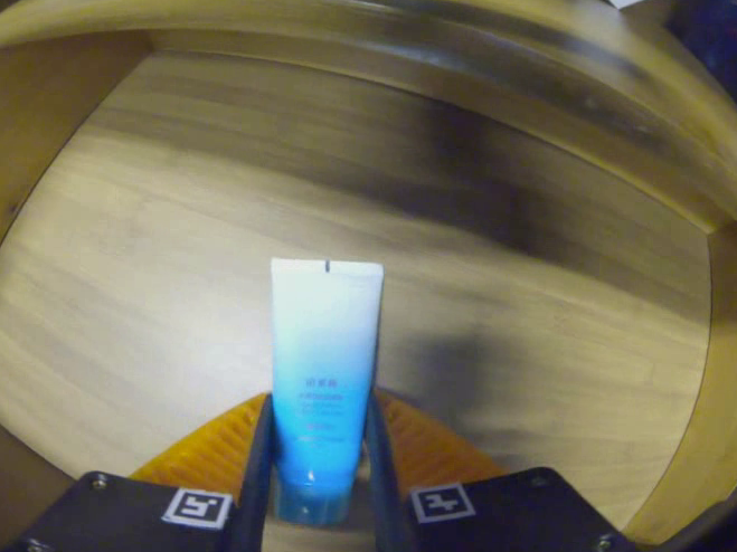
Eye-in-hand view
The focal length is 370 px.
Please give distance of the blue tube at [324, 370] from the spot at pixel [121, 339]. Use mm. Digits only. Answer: 104
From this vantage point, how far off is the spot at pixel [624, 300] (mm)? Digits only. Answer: 181
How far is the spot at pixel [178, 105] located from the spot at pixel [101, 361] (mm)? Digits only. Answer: 172
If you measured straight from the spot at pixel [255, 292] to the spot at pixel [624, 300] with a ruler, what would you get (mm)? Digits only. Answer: 208
